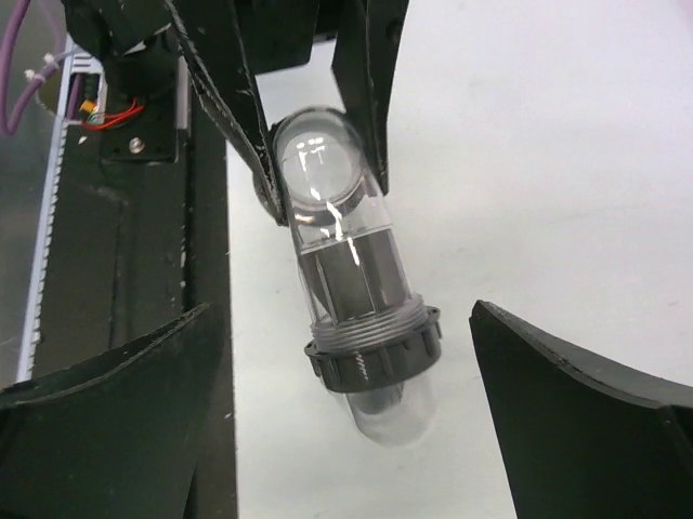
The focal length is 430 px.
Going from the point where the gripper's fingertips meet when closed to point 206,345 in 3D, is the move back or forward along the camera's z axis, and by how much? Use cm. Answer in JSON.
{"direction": "back", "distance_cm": 2.0}

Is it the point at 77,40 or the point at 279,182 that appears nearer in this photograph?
the point at 279,182

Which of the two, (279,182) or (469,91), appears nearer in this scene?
(279,182)

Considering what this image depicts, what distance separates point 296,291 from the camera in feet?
1.326

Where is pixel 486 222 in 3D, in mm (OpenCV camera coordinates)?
(148, -44, 464)

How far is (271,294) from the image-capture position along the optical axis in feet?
1.311

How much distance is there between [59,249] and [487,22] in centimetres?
60.2

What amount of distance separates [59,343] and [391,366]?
31.8cm

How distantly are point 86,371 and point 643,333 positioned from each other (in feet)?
1.676

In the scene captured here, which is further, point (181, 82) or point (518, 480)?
point (181, 82)

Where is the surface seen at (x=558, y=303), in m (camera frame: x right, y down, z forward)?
(0.216, 0.042, 0.440)

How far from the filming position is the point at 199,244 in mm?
410

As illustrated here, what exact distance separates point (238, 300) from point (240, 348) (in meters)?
0.045

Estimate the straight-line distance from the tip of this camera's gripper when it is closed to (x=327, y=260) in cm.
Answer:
4.6

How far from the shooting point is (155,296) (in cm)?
38.1

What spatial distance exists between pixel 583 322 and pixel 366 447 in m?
0.258

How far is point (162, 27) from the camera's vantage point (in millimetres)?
377

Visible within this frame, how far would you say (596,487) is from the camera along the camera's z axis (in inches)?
2.95

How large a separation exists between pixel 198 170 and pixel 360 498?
349 mm

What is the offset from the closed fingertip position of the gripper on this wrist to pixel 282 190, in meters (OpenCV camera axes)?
(-0.032, -0.051, 0.052)

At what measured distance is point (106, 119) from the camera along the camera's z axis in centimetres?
43.9

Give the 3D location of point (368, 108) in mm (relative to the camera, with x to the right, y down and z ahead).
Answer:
(8, -72, 198)

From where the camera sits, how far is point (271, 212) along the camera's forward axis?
21.4 centimetres

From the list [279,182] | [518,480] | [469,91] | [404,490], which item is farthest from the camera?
[469,91]

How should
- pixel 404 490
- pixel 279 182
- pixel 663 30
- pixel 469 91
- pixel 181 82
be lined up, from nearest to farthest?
pixel 279 182, pixel 404 490, pixel 181 82, pixel 469 91, pixel 663 30

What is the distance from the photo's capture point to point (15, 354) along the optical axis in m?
0.346

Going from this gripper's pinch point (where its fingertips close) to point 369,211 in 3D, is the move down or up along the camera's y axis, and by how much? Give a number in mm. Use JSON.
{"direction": "up", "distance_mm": 41}
